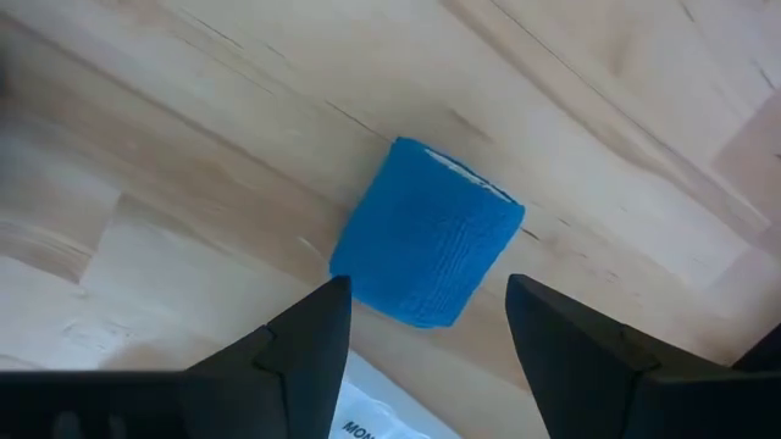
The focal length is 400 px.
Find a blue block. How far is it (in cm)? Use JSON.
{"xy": [427, 232], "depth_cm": 12.4}
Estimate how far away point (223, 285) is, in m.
0.159
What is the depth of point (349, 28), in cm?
13.0
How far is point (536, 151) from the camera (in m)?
0.155
